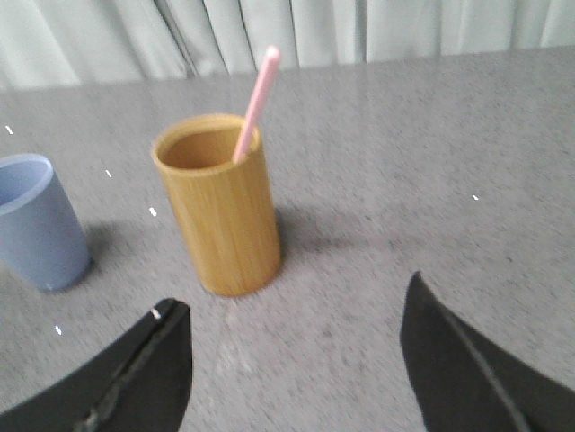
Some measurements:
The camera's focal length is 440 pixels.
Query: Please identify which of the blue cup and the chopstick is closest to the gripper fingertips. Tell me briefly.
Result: Pretty sure it's the chopstick.
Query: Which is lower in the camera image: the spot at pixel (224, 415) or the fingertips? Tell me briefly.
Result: In the camera image, the spot at pixel (224, 415) appears lower than the fingertips.
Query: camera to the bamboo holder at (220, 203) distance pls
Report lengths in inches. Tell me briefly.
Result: It's about 12.5 inches away.
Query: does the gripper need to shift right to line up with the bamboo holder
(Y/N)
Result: N
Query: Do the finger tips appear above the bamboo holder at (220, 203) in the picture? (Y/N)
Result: N.
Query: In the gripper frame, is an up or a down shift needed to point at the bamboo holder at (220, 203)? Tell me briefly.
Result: Move the gripper down.
